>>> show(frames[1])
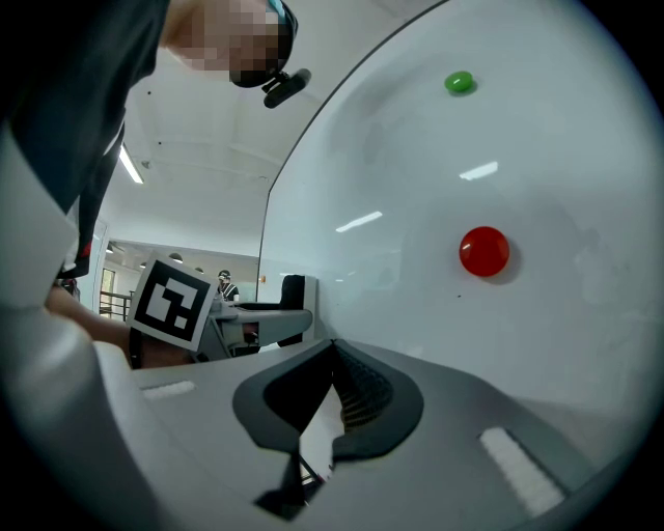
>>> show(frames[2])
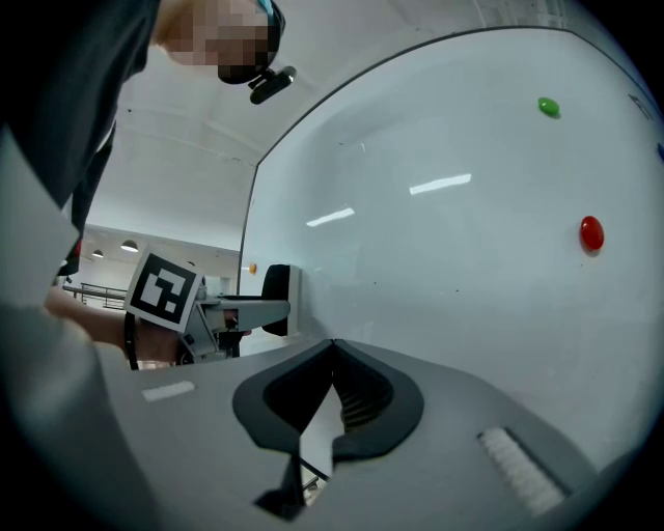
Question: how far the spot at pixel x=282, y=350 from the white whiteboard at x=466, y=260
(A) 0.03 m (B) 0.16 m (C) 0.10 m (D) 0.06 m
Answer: (B)

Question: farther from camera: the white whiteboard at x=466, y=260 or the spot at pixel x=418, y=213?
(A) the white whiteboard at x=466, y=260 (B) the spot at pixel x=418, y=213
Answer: (B)

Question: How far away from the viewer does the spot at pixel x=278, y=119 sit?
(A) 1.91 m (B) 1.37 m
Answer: (A)

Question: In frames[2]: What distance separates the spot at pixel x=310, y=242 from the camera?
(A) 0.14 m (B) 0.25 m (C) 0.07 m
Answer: (B)

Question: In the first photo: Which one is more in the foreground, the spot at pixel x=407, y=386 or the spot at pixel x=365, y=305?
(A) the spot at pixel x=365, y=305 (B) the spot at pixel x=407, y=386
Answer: (B)

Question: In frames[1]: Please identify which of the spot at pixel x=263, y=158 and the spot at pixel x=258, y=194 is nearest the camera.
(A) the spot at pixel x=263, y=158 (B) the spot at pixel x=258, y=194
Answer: (A)

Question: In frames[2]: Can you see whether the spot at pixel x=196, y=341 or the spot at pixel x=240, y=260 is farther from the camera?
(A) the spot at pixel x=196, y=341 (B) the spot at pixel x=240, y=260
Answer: (B)

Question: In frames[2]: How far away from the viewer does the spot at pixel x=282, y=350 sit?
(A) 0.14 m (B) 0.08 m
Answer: (B)

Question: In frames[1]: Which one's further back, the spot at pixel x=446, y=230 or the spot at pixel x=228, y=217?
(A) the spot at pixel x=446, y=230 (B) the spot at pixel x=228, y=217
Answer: (B)

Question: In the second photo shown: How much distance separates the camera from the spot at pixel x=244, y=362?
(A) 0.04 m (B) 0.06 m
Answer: (B)

